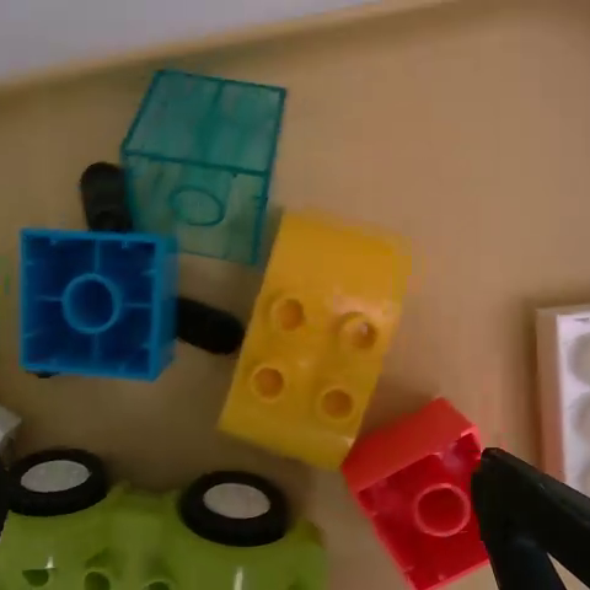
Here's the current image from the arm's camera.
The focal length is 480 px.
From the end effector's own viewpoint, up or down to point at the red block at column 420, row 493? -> down
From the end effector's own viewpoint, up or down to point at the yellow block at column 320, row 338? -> up
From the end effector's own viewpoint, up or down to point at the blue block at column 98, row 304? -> up
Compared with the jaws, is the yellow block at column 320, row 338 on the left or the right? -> right
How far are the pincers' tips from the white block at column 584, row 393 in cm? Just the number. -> 8.8
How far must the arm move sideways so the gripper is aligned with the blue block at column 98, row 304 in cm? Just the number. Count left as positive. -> 3.2
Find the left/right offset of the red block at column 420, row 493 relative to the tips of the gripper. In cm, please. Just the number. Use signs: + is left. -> -4.2
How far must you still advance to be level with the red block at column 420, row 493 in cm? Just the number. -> 0.9
